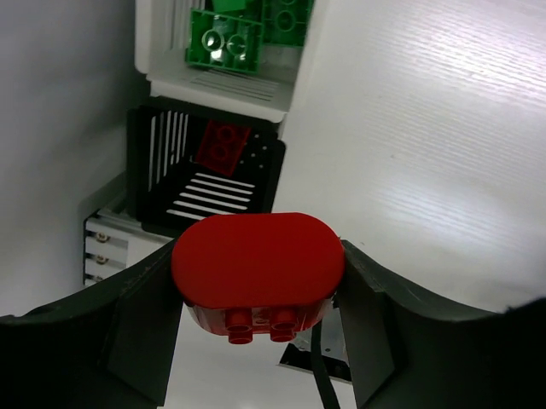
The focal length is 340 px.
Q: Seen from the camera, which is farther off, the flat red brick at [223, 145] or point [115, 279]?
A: The flat red brick at [223, 145] is more distant.
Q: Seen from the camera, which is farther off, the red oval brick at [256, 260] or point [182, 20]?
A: Point [182, 20] is more distant.
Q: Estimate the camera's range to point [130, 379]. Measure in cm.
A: It's 8.7 centimetres away.
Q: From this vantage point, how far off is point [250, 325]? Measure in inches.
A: 4.4 inches or so.
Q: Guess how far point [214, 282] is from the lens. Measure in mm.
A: Point [214, 282] sits about 111 millimetres away.
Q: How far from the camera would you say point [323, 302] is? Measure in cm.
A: It's about 11.6 centimetres away.
